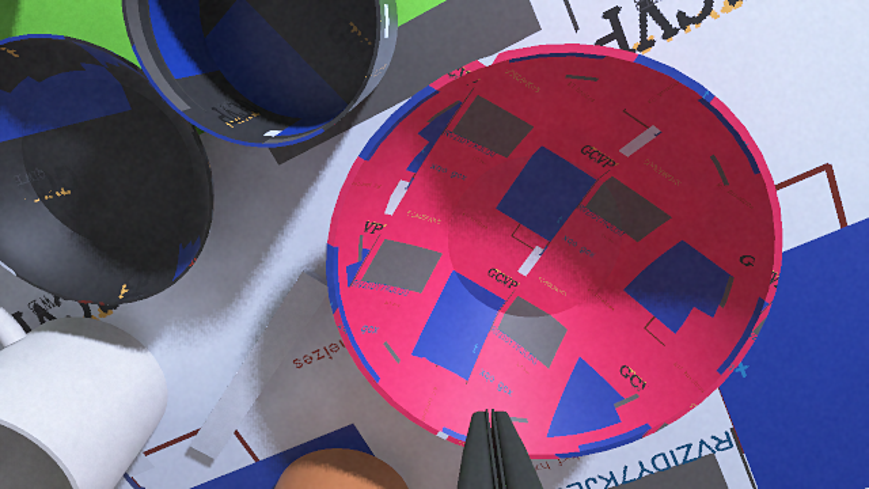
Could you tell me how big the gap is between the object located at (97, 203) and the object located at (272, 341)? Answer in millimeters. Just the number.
45
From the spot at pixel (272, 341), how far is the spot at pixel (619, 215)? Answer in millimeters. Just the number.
173
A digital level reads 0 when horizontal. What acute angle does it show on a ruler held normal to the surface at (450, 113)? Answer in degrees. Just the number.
43
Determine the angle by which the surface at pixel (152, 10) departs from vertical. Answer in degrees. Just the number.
0
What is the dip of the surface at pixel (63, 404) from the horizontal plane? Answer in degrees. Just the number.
89
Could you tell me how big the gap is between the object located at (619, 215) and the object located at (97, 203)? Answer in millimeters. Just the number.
52
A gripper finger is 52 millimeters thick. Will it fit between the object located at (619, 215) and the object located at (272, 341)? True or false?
False
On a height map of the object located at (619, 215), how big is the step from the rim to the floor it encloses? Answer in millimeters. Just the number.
43
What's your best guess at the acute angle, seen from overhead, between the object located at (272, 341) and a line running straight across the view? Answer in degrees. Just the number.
56
